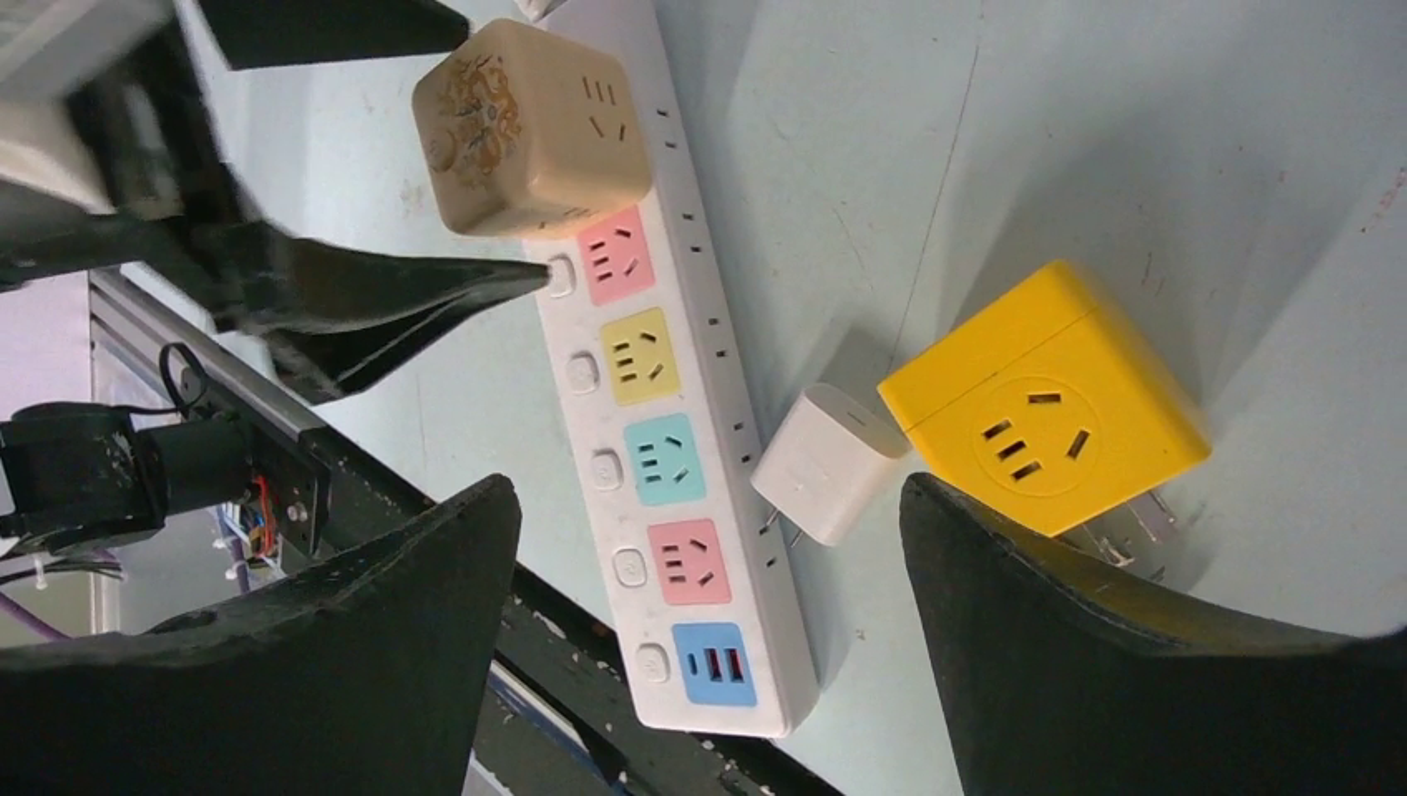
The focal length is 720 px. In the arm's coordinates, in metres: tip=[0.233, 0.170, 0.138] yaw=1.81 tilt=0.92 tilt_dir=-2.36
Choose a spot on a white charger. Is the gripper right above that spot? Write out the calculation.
White charger: at (833, 455)
Spot straight below the gripper: (915, 406)
Gap right in the image: about -0.019 m
Gap up in the image: about -0.015 m
Image right, in the arm's axes = (cos(yaw), sin(yaw)) = (cos(1.81), sin(1.81)) = (-0.237, 0.972)
Image up, in the arm's axes = (-sin(yaw), cos(yaw)) = (-0.972, -0.237)
Move = gap right * image right + gap up * image up = -0.019 * (-0.237, 0.972) + (-0.015) * (-0.972, -0.237) = (0.019, -0.015) m
New position = tip + move = (0.233, 0.170) + (0.019, -0.015) = (0.252, 0.155) m
Length of the move = sqrt(0.019^2 + (-0.015)^2) = 0.024 m
Lined up (within 0.02 m)? 0.024 >= 0.02, so no
